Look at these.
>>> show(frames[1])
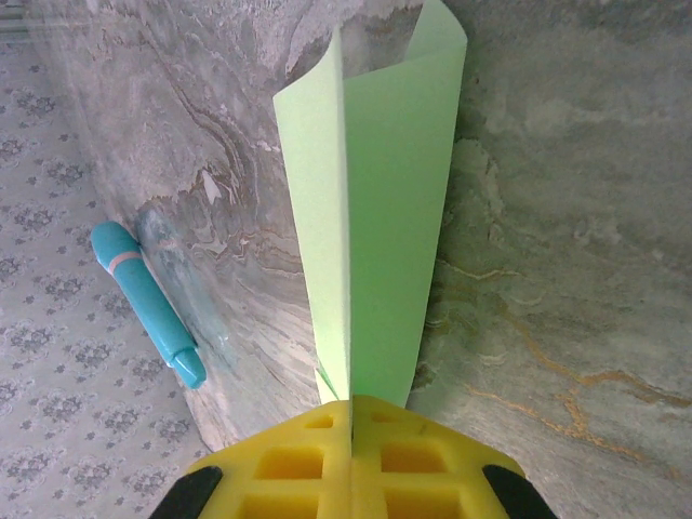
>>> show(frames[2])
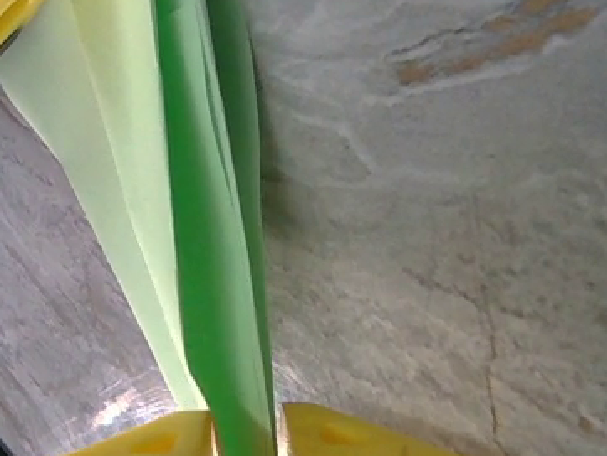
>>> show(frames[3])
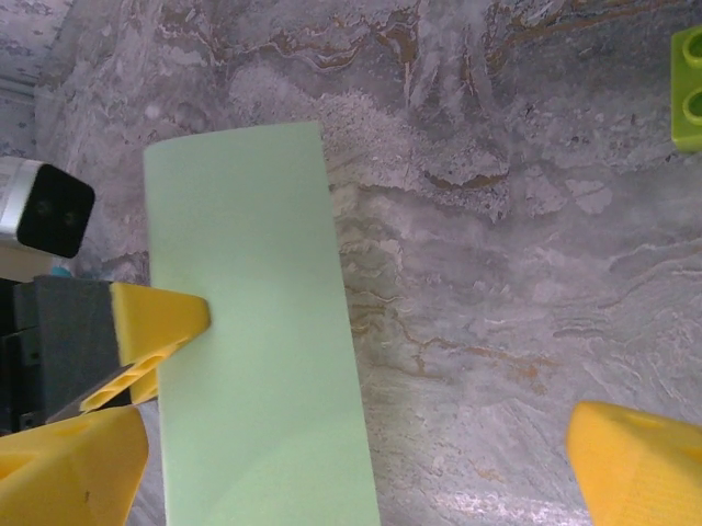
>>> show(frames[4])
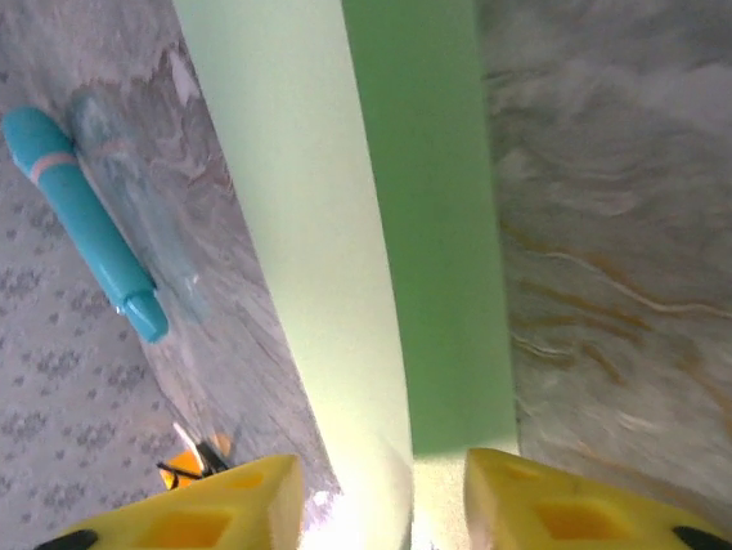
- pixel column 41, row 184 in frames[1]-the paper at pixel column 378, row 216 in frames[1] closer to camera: the paper at pixel column 378, row 216 in frames[1]
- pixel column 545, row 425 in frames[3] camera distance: 6 inches
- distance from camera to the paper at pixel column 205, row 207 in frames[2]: 4 inches
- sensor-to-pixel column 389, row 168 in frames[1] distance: 4 inches
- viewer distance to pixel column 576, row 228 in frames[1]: 3 inches
